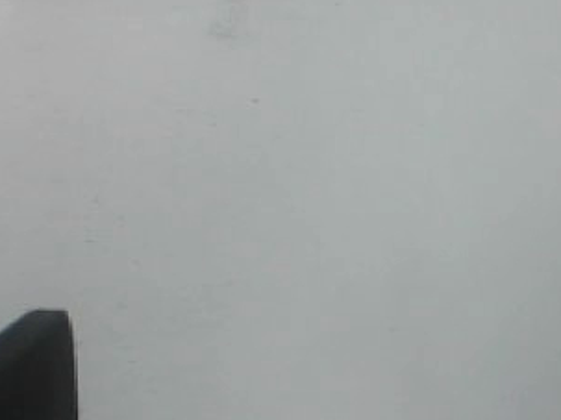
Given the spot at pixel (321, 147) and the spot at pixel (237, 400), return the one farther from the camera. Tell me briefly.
The spot at pixel (321, 147).
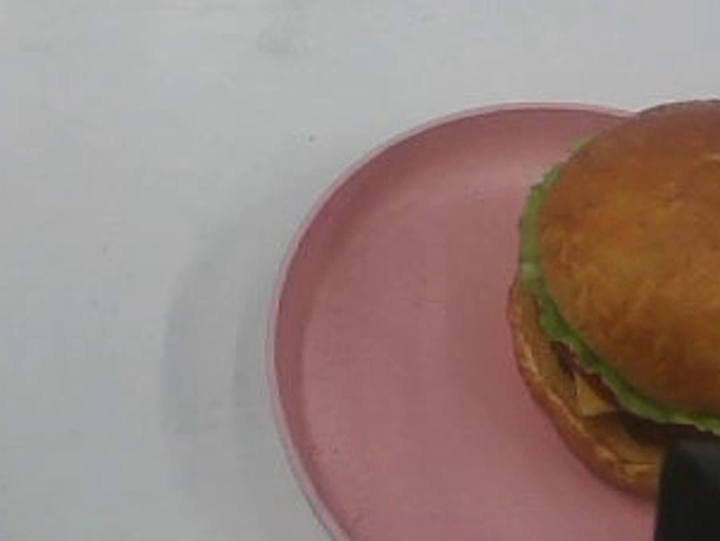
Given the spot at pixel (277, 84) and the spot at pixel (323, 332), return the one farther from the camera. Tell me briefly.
The spot at pixel (277, 84).
